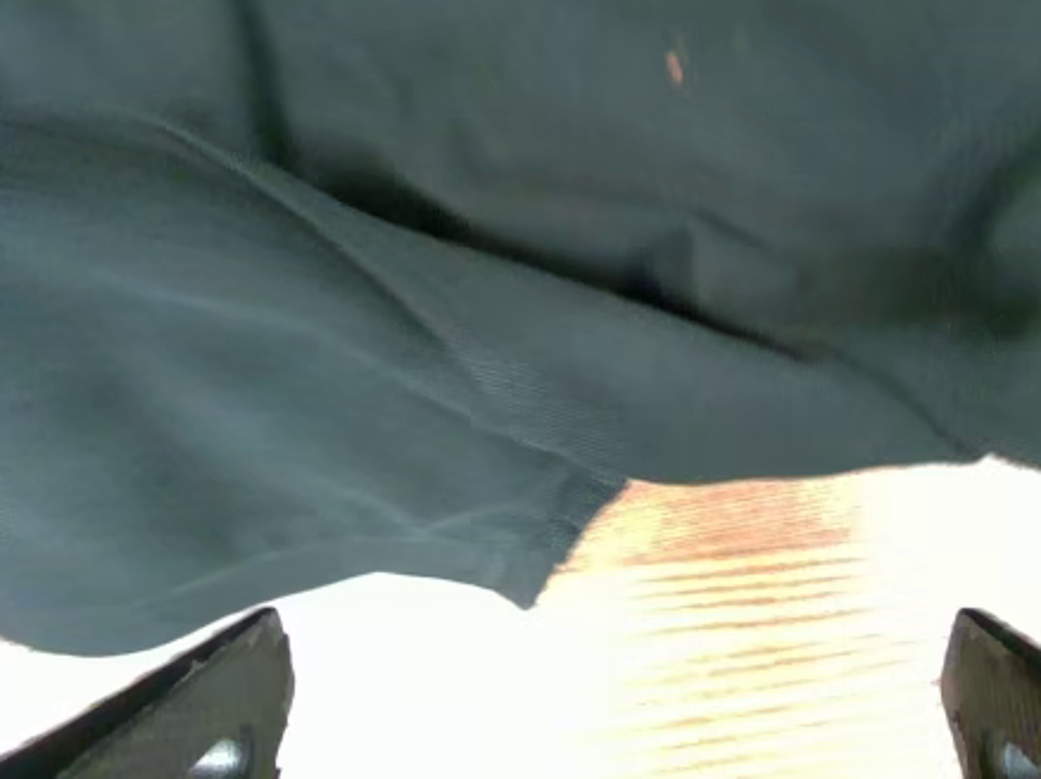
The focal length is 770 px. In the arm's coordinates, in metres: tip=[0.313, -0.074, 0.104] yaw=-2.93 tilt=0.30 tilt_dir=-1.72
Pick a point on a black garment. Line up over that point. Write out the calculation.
Black garment: pixel (393, 238)
Spot straight below the gripper: (575, 421)
Gap right in the picture ~ -0.046 m
Gap up in the picture ~ 0.049 m
Picture right, in the arm's axes = (cos(yaw), sin(yaw)) = (cos(-2.93), sin(-2.93)) = (-0.978, -0.210)
Picture up, in the arm's axes = (-sin(yaw), cos(yaw)) = (0.210, -0.978)
Move = gap right * picture right + gap up * picture up = -0.046 * (-0.978, -0.210) + 0.049 * (0.210, -0.978) = (0.055, -0.038) m
New position = tip + move = (0.313, -0.074) + (0.055, -0.038) = (0.368, -0.112) m
Length of the move = sqrt(0.055**2 + (-0.038)**2) = 0.067 m
Lined up to begin with (within 0.02 m)? 0.067 >= 0.02, so no
